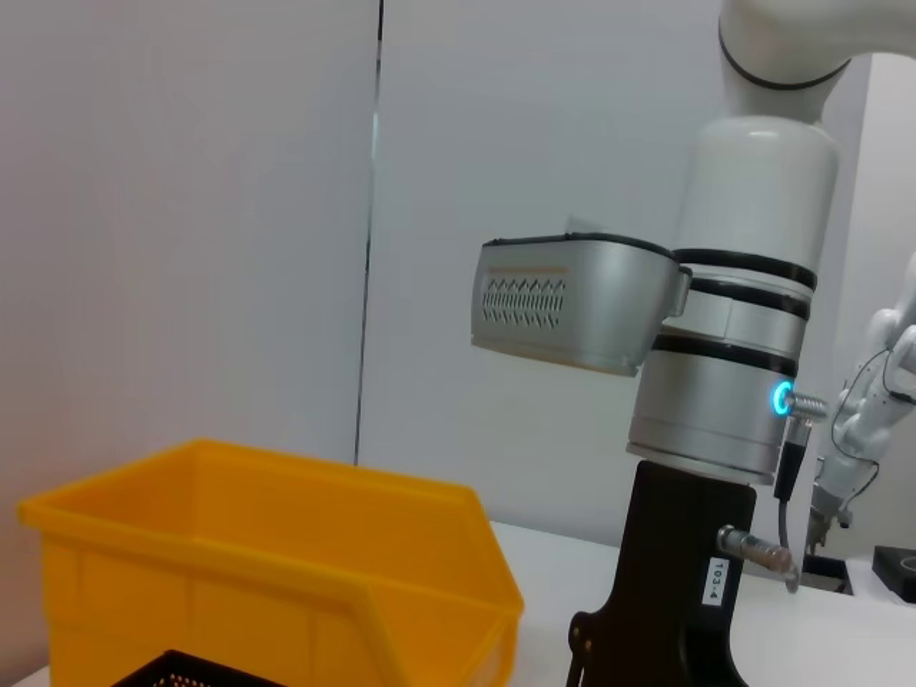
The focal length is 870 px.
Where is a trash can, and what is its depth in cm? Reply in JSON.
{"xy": [288, 574], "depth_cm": 36.9}
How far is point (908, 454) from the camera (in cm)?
216.7
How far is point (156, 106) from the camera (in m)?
0.54
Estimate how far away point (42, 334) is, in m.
0.48
